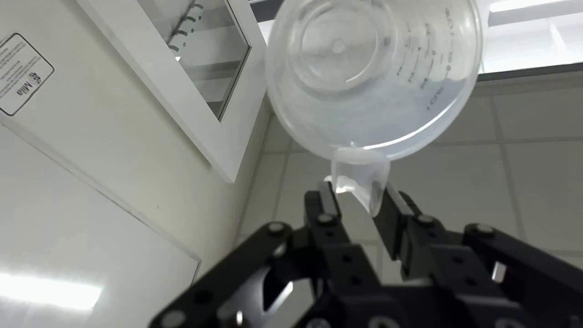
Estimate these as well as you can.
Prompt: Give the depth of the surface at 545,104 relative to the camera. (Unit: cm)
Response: 139.7

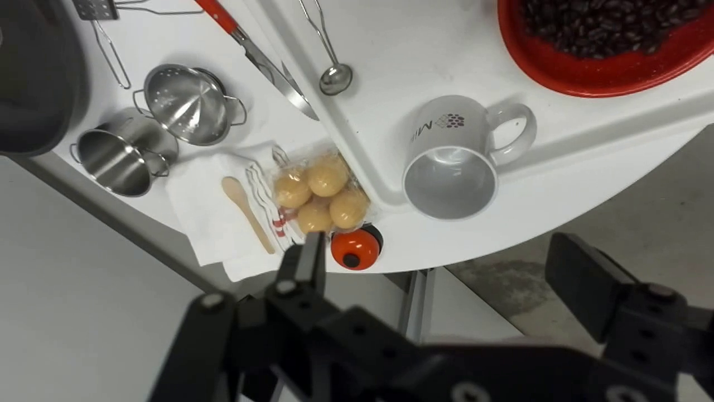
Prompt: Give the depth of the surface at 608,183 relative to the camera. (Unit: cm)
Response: 42.9

